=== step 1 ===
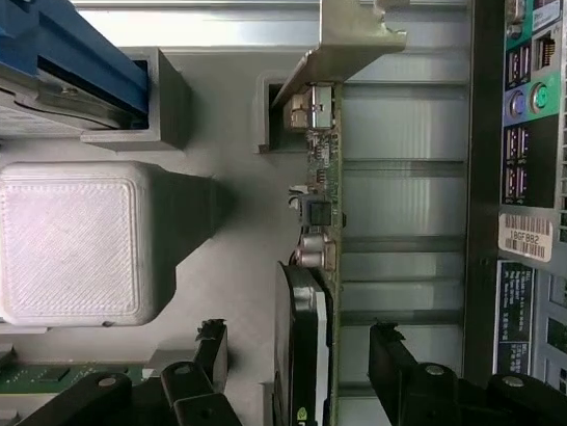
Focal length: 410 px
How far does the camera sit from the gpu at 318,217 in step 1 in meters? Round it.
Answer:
0.14
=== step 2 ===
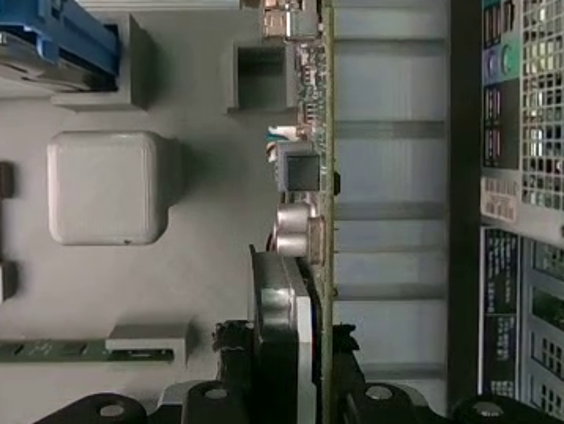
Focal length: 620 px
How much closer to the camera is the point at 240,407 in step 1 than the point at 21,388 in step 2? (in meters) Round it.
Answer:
0.08
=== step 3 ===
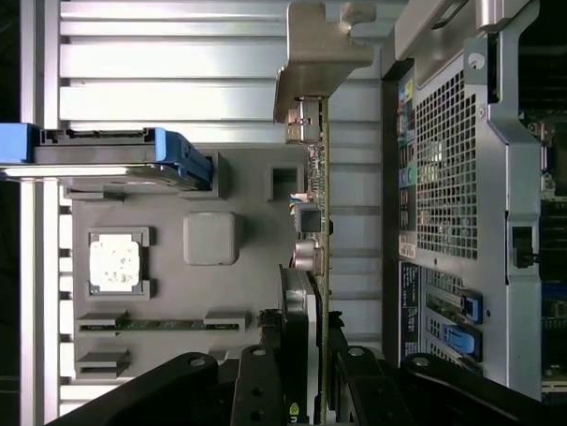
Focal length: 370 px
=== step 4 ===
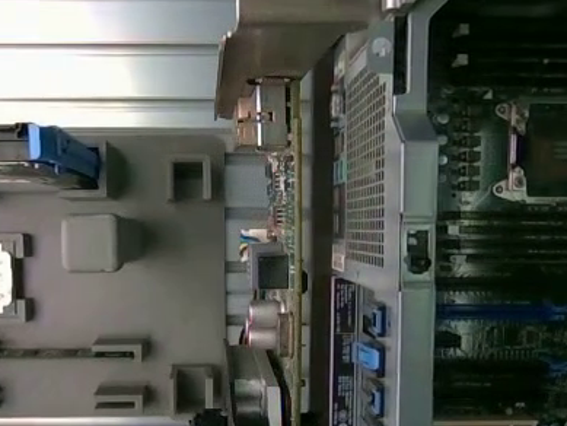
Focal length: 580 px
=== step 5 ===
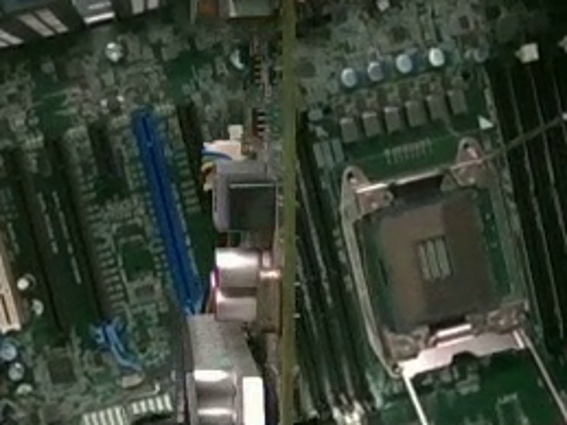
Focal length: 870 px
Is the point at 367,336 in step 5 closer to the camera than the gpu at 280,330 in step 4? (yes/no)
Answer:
no
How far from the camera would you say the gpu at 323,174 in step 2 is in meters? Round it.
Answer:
0.14
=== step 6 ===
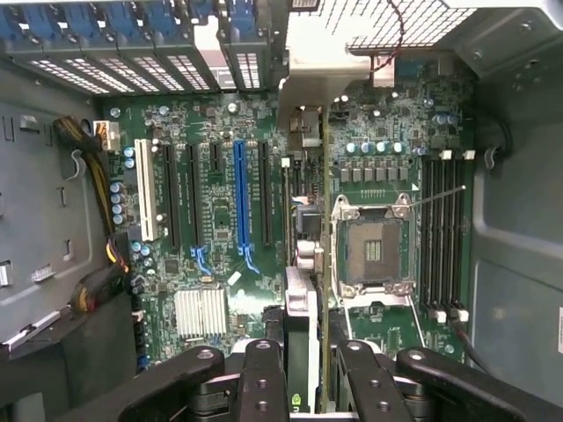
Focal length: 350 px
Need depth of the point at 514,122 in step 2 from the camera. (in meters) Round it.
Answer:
0.25
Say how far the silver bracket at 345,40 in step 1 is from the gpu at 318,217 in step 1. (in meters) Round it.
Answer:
0.06
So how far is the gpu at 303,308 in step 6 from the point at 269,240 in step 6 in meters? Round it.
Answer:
0.18
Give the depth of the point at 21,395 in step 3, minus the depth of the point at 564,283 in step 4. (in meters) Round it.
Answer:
-0.10
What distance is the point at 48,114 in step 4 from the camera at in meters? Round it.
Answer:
0.42
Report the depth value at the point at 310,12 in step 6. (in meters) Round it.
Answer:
0.17
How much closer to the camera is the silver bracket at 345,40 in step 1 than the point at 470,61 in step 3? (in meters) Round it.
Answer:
0.11
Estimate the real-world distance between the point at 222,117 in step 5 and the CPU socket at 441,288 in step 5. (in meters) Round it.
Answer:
0.13
